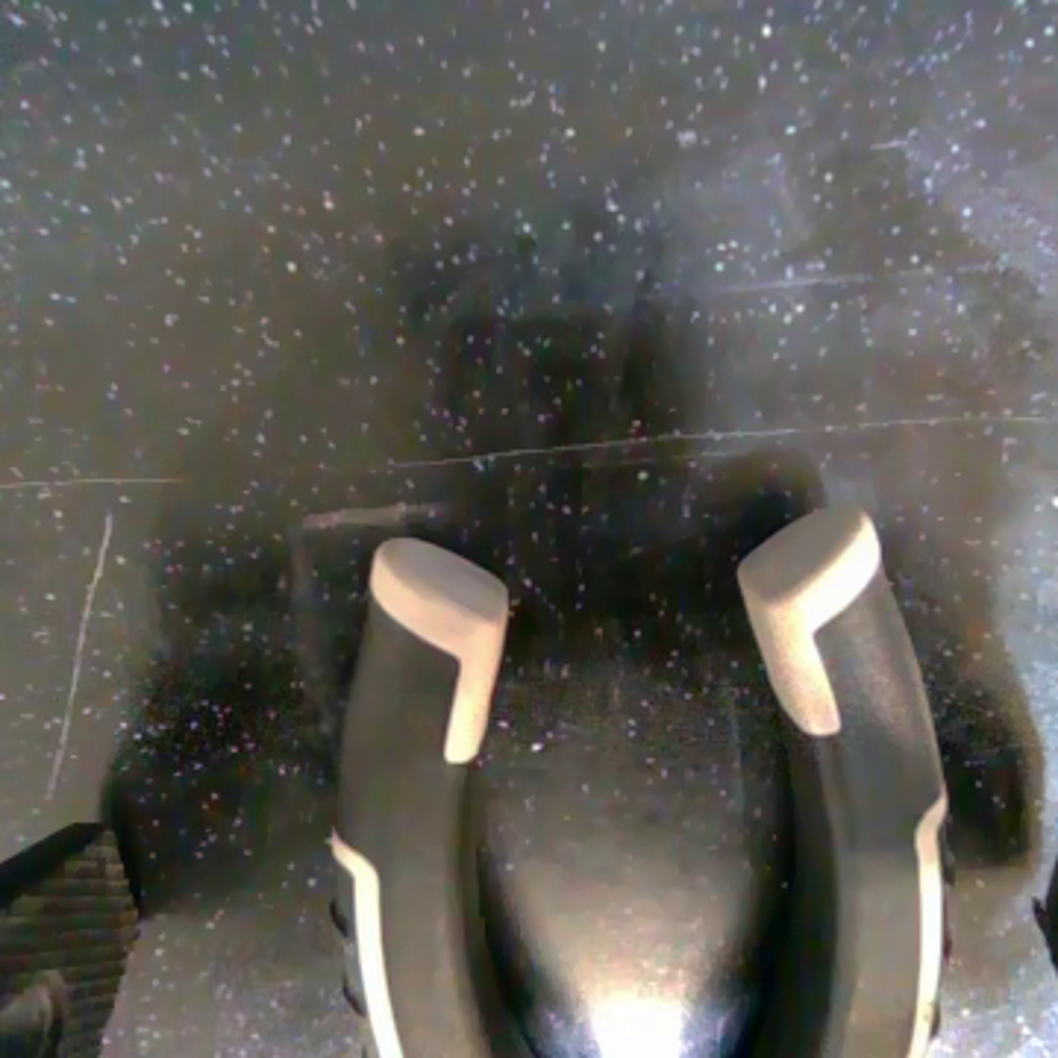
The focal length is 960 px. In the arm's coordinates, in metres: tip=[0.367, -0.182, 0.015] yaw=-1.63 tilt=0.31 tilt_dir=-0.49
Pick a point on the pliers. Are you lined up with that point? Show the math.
Pliers: pixel (850, 1003)
Where the gripper would land: (563, 856)
Gap right in the image ≈ 0.027 m
Gap up in the image ≈ -0.008 m
Image right, in the arm's axes = (cos(yaw), sin(yaw)) = (cos(-1.63), sin(-1.63)) = (-0.059, -0.998)
Image up, in the arm's axes = (-sin(yaw), cos(yaw)) = (0.998, -0.059)
Move = gap right × image right + gap up × image up = 0.027 × (-0.059, -0.998) + (-0.008) × (0.998, -0.059) = (-0.010, -0.026) m
New position = tip + move = (0.367, -0.182) + (-0.010, -0.026) = (0.357, -0.208) m
Distance to move = √((-0.010)² + (-0.026)²) = 0.028 m
Lined up (within 0.02 m)? 0.028 ≥ 0.02, so no
